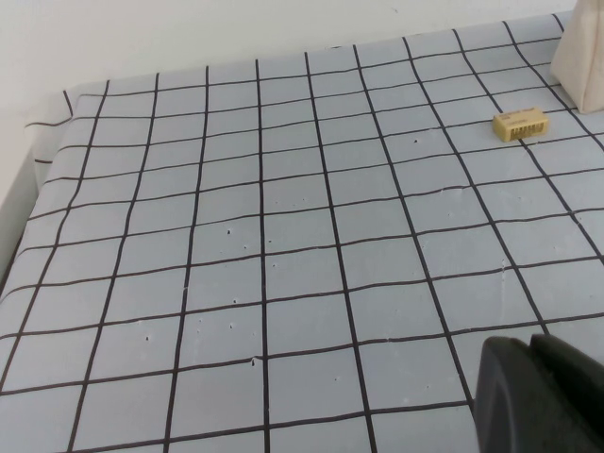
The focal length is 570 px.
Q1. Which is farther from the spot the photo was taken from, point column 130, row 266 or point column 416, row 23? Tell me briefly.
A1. Point column 416, row 23 is further away.

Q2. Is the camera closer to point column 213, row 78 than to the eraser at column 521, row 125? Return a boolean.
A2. false

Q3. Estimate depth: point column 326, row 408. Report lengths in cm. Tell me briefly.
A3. 28.1 centimeters or so.

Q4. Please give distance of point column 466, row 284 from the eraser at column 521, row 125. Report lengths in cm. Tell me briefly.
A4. Looks like 16.1 centimeters.

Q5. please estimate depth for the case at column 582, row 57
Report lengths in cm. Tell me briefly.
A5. 42.7 centimeters or so.

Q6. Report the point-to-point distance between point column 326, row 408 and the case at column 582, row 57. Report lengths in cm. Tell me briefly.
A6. The distance is about 32.8 centimeters.

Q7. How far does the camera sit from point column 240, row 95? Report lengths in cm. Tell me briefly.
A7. About 53.3 centimeters from the camera.

